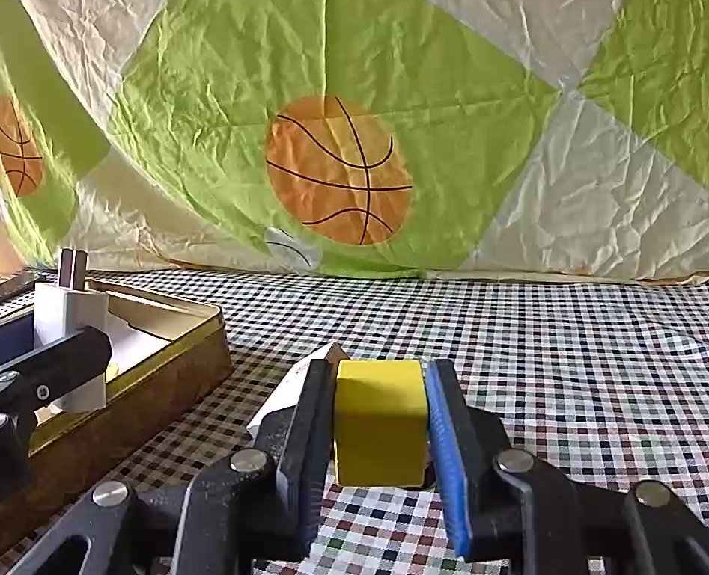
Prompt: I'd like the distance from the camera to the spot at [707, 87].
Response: around 34.3 centimeters

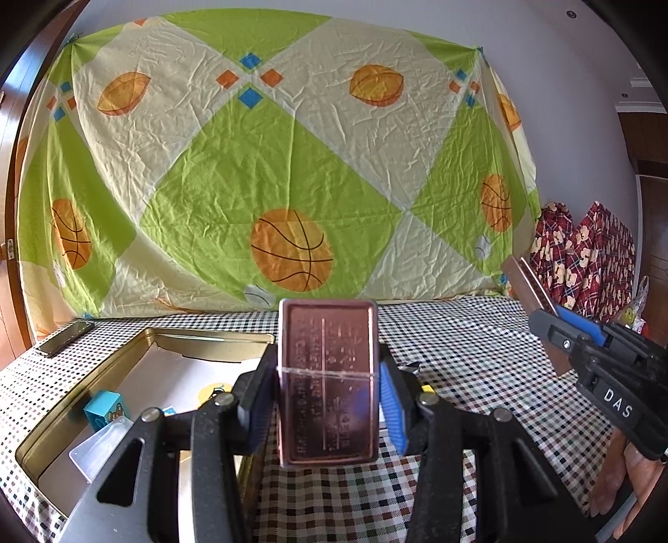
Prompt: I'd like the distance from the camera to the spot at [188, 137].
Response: around 36.3 centimeters

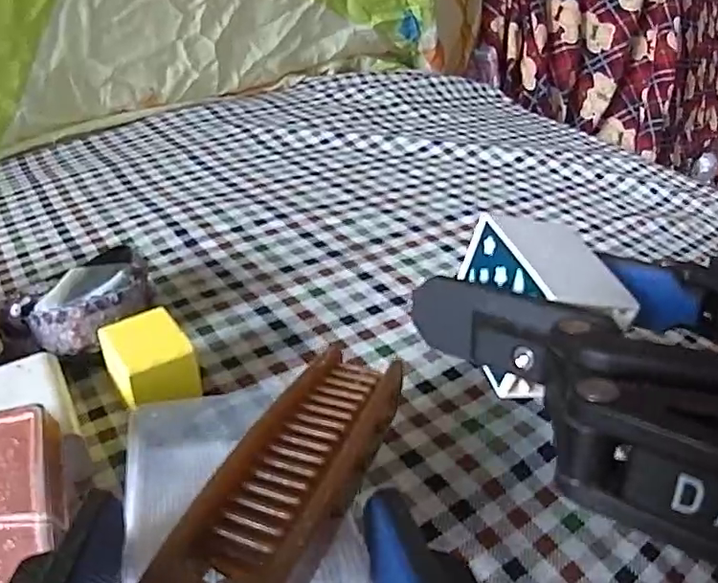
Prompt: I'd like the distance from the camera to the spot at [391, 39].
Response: around 61.7 centimeters

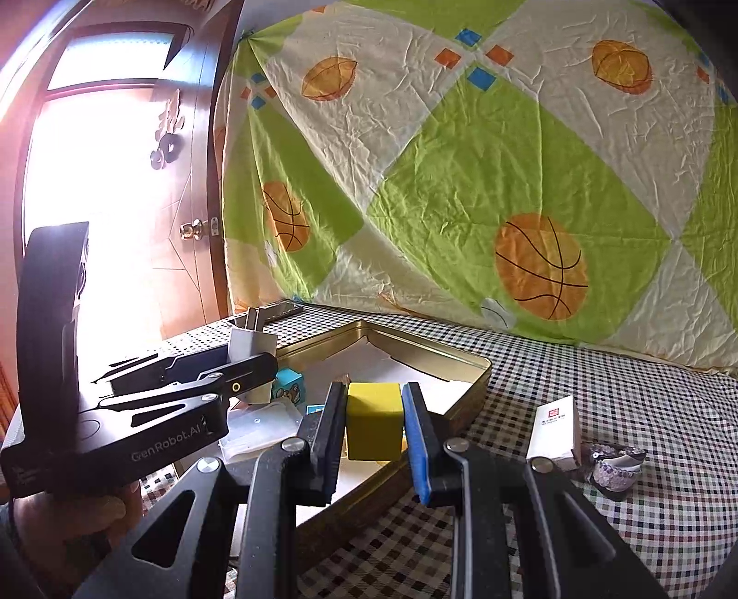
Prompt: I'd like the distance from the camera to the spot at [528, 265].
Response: around 37.1 centimeters

